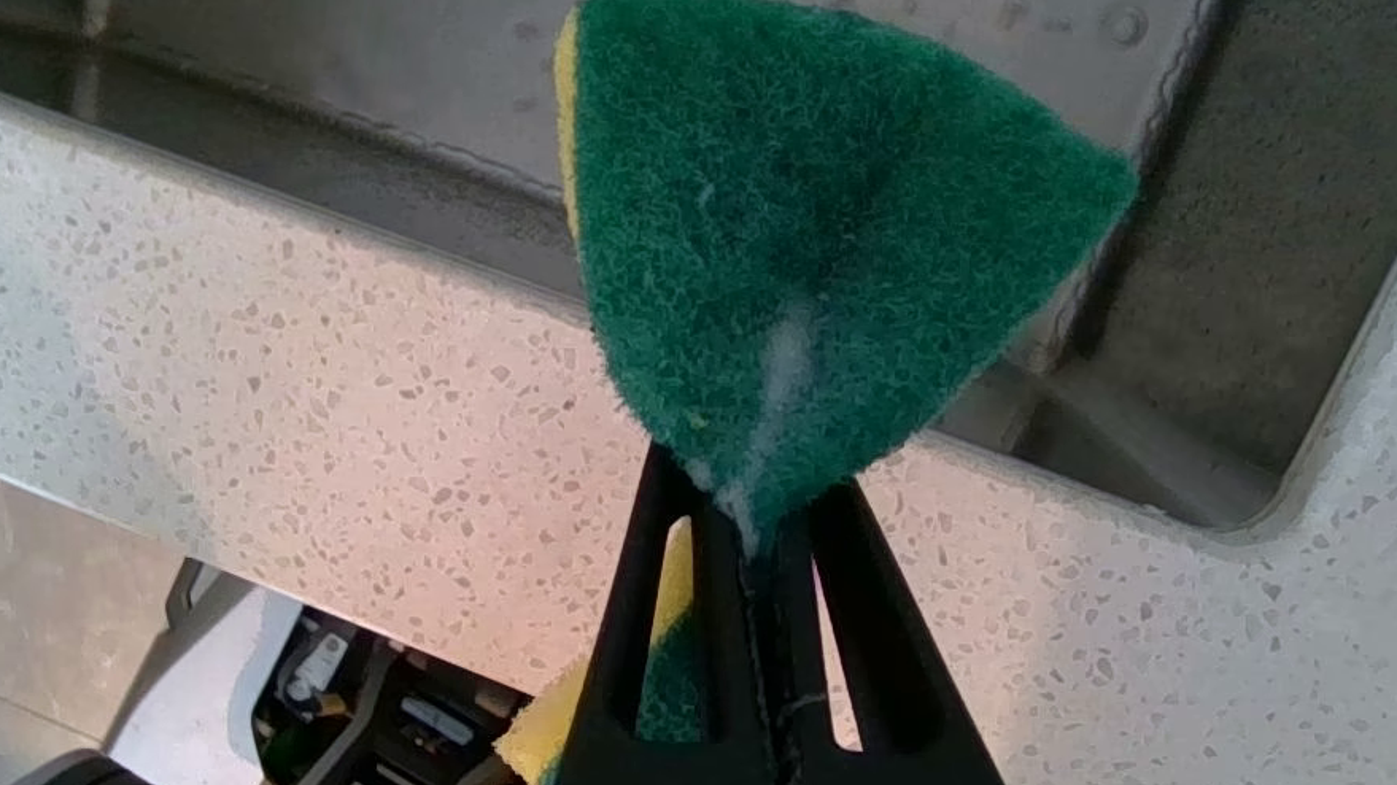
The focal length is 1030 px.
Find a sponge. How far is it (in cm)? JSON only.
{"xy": [808, 221], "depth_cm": 10.0}
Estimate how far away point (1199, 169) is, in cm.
36.6
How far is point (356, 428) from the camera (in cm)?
27.0
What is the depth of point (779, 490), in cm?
9.9
